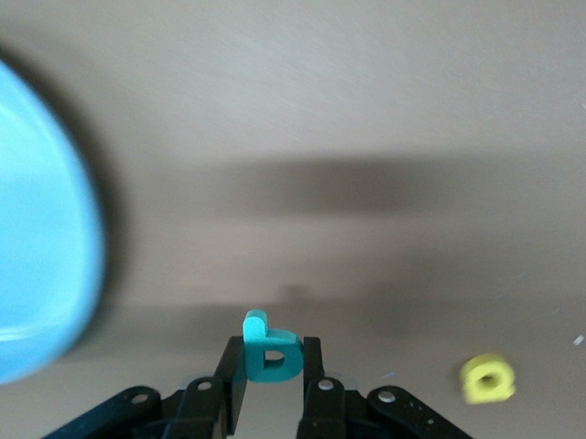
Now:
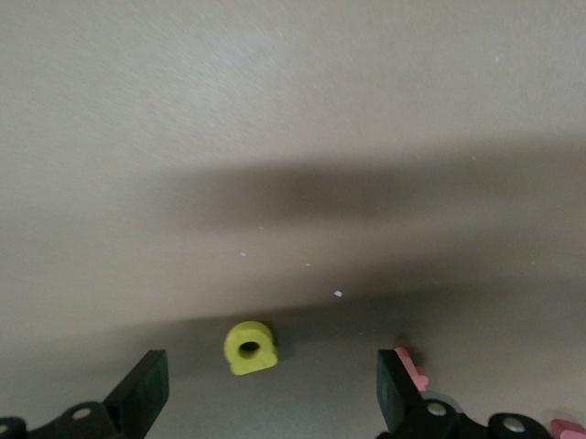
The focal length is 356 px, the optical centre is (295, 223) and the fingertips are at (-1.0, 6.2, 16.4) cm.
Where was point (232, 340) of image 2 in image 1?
[474, 372]
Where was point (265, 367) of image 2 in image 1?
[498, 400]
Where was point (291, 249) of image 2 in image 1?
[544, 295]
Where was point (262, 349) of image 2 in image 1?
[500, 385]
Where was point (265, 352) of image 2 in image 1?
[502, 387]
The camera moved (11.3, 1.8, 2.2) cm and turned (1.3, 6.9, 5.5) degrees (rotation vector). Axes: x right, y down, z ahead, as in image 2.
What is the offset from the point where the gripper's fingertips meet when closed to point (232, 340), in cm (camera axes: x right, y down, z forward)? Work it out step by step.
Same point in image 1: (474, 372)
Lens distortion: small
Corrected for the turn = (474, 372) rotated by (-1.3, -6.9, -5.5) degrees = (437, 358)
Shift in x = 437 - 232 = 205 px
Pixels from centre = 437 - 295 = 142 px
Depth = (focal length * move right - pixels from centre * move ahead) / shift = (356 * 11.3 - 142 * 2.2) / 205 = (4022.8 - 312.4) / 205 = 3710.4 / 205 = 18.1 cm
Right of the camera = (x - centre x) * depth / focal length = (232 - 295) * 18.1 / 356 = -3.2 cm
Down from the camera = (y - centre y) * depth / focal length = (340 - 223) * 18.1 / 356 = 5.9 cm
Offset = (right, down, depth) - fingertips = (-3.2, 5.9, 18.1) - (-1.0, 6.2, 16.4) = (-2.2, -0.3, 1.7) cm
Is that point where the fingertips would close? no
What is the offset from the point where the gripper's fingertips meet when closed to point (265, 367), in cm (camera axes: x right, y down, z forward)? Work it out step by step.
Same point in image 1: (498, 400)
Lens distortion: small
Corrected for the turn = (498, 400) rotated by (-1.3, -6.9, -5.5) degrees = (462, 382)
Shift in x = 462 - 265 = 197 px
Pixels from centre = 462 - 295 = 167 px
Depth = (focal length * move right - pixels from centre * move ahead) / shift = (356 * 11.3 - 167 * 2.2) / 197 = (4022.8 - 367.4) / 197 = 3655.4 / 197 = 18.6 cm
Right of the camera = (x - centre x) * depth / focal length = (265 - 295) * 18.6 / 356 = -1.6 cm
Down from the camera = (y - centre y) * depth / focal length = (367 - 223) * 18.6 / 356 = 7.5 cm
Offset = (right, down, depth) - fingertips = (-1.6, 7.5, 18.6) - (-1.0, 6.2, 16.4) = (-0.6, 1.3, 2.2) cm
Is that point where the fingertips would close? no
